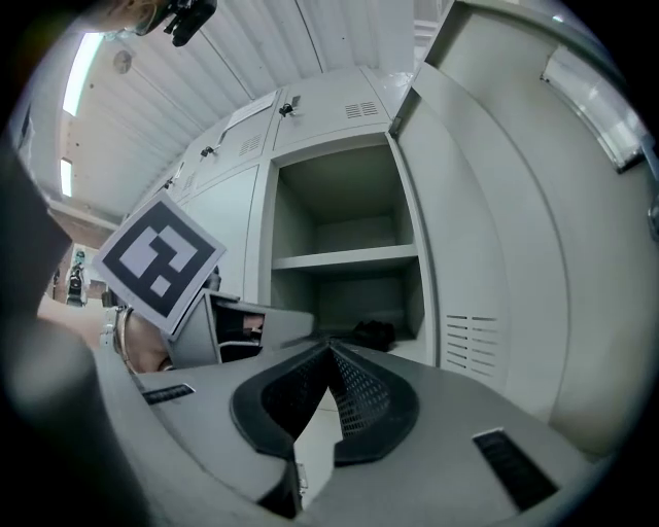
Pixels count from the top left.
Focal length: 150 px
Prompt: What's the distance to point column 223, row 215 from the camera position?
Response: 28.7 centimetres.

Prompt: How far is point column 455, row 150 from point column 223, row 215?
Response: 39.6 centimetres.

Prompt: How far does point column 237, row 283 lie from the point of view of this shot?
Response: 24.4 centimetres.

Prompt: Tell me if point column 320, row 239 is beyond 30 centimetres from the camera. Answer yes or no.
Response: Yes.

